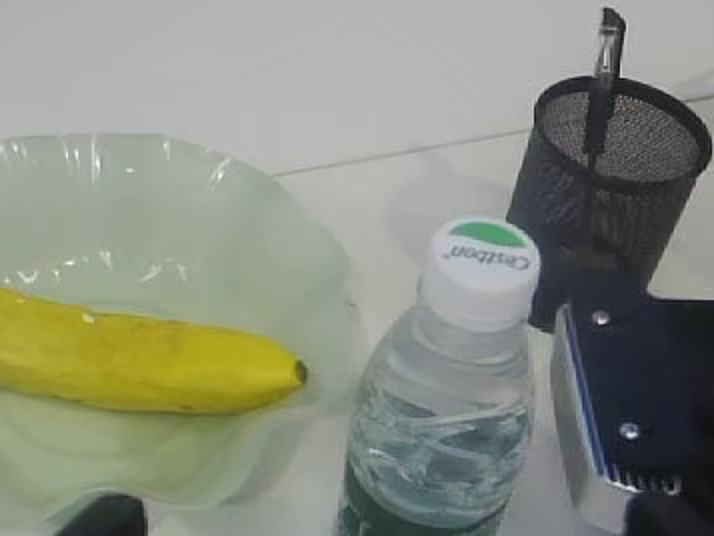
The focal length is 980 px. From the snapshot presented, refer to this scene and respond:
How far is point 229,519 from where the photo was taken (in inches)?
15.95

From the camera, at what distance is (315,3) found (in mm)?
715

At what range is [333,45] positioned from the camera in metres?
0.679

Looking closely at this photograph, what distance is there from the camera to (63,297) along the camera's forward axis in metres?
0.476

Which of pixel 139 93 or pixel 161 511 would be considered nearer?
pixel 161 511

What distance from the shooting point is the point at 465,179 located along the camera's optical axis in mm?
589

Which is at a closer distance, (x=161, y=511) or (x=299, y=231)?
(x=161, y=511)

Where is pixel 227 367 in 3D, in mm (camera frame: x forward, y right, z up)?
(404, -53, -41)

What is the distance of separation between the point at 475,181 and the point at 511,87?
0.360ft

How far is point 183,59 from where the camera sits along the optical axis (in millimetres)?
646

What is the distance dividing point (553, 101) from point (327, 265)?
0.136 metres

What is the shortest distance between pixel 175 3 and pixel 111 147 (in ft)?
0.774

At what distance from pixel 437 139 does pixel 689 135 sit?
0.184 metres

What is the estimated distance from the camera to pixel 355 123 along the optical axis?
618 mm

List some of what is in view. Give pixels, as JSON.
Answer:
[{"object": "black mesh pen holder", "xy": [615, 165]}]

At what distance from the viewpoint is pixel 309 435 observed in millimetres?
441

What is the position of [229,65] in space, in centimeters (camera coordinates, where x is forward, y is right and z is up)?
(64.7, -8.3, 13.2)

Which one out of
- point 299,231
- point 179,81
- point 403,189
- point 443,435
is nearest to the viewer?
point 443,435
